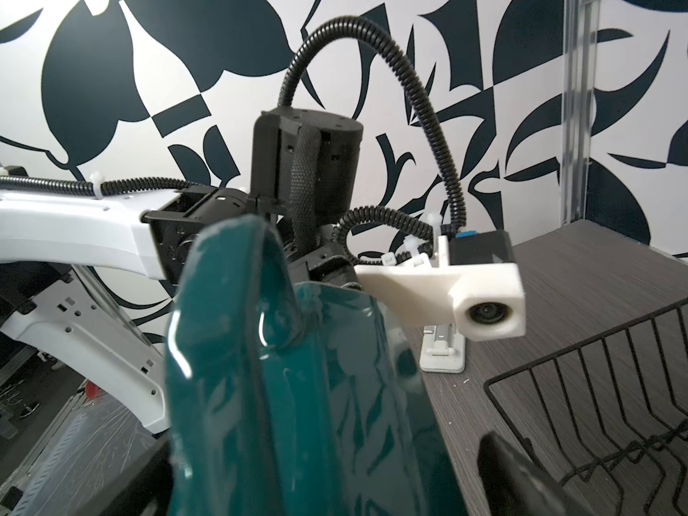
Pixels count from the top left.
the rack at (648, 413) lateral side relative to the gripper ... right
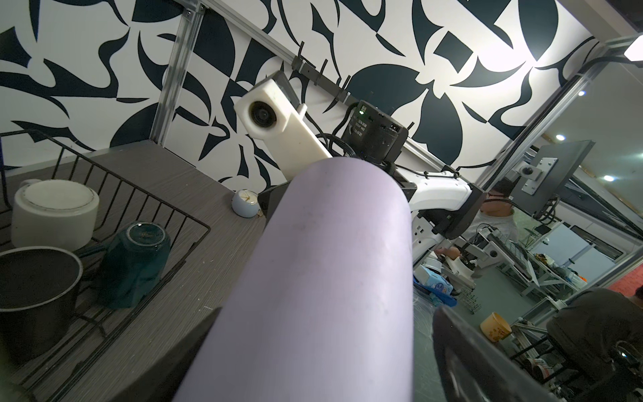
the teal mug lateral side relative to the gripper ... left
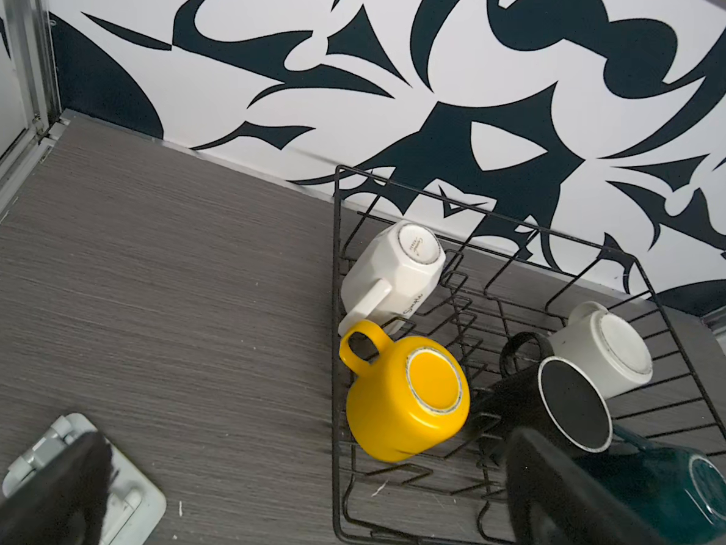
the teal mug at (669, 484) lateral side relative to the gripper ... right
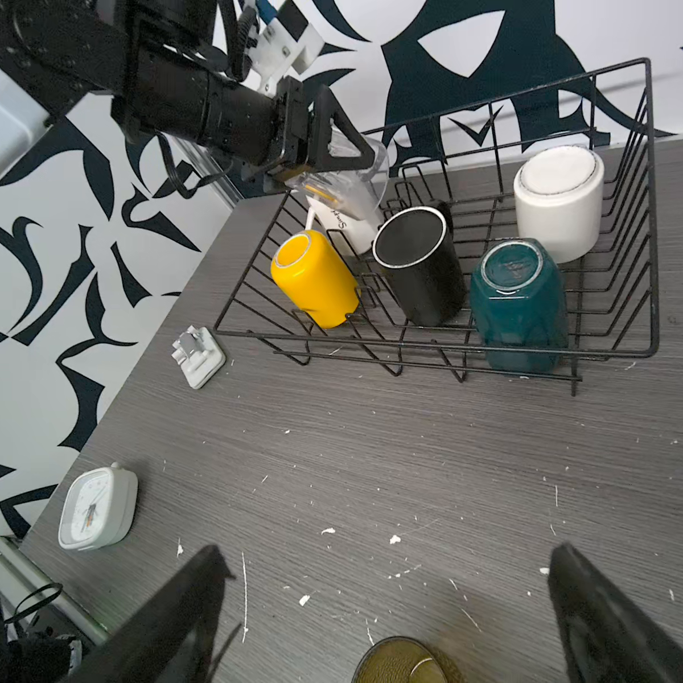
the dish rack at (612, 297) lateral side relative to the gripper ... right
